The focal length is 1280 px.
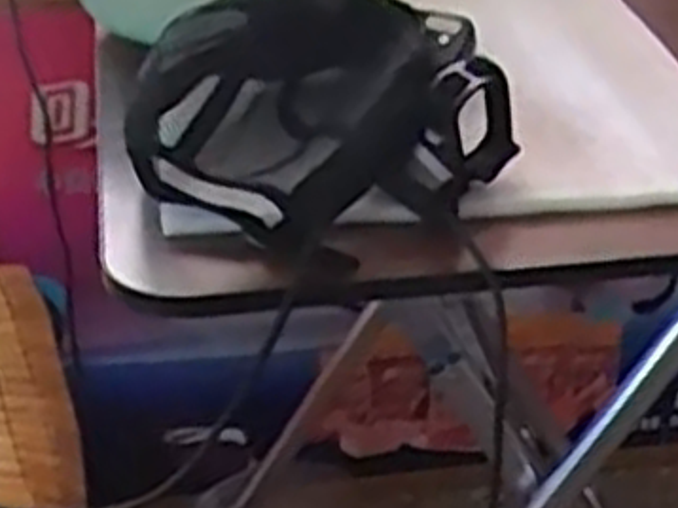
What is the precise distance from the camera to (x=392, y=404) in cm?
149.2

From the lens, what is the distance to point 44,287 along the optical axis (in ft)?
4.05

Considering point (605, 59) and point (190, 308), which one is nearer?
point (190, 308)

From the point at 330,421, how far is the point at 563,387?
28.1 centimetres

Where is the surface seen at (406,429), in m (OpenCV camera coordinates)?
(0.080, 0.209, 1.521)

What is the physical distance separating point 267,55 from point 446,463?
33.78 inches

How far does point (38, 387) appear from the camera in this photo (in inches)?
43.12

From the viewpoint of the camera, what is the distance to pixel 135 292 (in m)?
0.70

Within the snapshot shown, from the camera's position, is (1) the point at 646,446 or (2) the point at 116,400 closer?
(2) the point at 116,400

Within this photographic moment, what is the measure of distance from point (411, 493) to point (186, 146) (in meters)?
0.94

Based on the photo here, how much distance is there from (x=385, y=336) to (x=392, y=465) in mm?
222

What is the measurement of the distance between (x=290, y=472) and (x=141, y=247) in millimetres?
693

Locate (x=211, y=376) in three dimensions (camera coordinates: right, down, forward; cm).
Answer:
(-14.3, 13.7, 143.9)

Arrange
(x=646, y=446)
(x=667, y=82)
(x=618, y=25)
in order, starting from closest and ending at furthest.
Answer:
(x=667, y=82) < (x=618, y=25) < (x=646, y=446)

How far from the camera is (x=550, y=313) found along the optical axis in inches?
57.05

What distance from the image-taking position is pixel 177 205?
0.76 m

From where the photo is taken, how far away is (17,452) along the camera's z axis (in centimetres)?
102.8

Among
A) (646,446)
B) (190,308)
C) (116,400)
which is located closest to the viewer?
(190,308)

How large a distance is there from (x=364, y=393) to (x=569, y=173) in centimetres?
73.7

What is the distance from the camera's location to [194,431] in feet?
4.73

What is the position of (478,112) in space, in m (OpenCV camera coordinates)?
(0.080, -0.081, 0.739)

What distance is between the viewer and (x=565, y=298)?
145.2 centimetres

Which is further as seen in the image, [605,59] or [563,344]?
[563,344]
